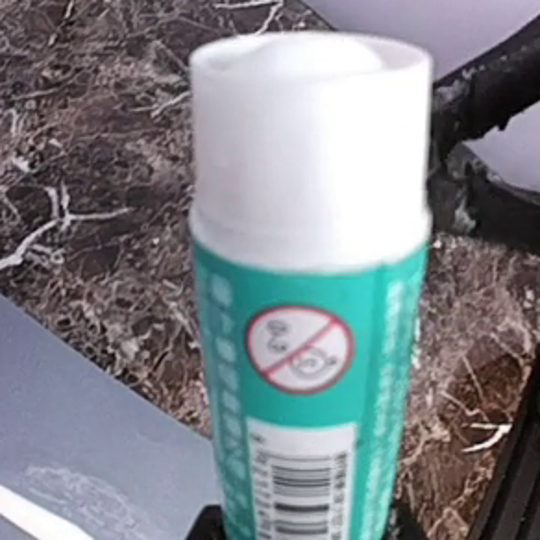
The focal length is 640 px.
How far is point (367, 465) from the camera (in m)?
0.061
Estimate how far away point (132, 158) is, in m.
0.427
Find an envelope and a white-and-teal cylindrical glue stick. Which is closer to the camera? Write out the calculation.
Envelope: at (4, 398), depth ≈ 28.8 cm
White-and-teal cylindrical glue stick: at (309, 121), depth ≈ 4.8 cm
Compare the depths: 4.8 < 28.8
Answer: white-and-teal cylindrical glue stick
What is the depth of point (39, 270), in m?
0.344
